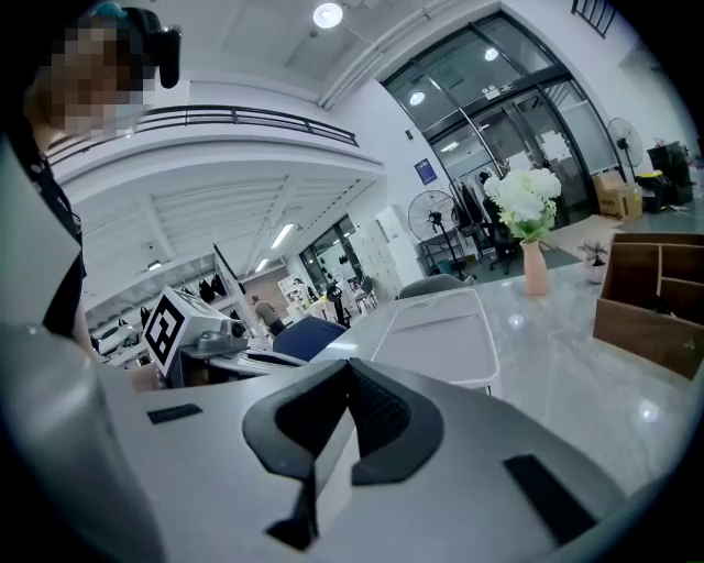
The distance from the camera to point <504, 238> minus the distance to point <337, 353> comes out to 104 centimetres.
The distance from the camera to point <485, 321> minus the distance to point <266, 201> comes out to -240 centimetres.
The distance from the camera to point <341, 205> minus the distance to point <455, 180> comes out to 166 centimetres.
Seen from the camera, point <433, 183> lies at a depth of 270 centimetres.
